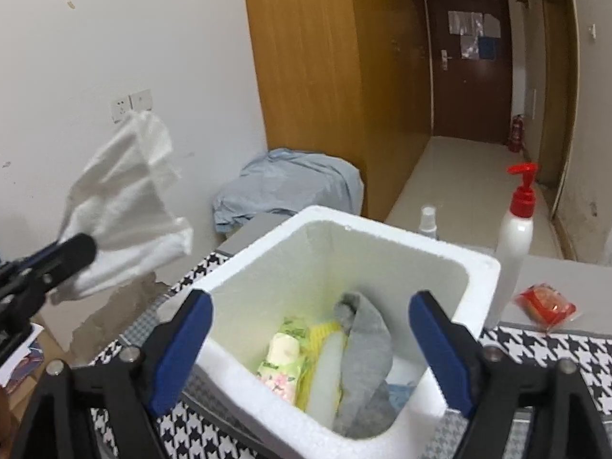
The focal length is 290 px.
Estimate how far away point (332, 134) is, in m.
1.42
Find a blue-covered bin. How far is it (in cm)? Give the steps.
Position in the image: (290, 181)
Opposite edges: (214, 198), (360, 175)
Size in the image = √((360 − 214)² + (198 − 175)²) = 148 px
True size ≈ 70.1 cm
Depth = focal length × true size ÷ size in the image = 290 × 70.1 ÷ 148 = 137.4 cm
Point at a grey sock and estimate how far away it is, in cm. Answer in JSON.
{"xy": [367, 359], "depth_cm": 21.7}
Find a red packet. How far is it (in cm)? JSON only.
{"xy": [547, 304], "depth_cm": 27.4}
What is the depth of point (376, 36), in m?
1.32
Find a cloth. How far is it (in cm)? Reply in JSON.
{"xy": [127, 200], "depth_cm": 12.0}
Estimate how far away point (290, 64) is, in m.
1.33
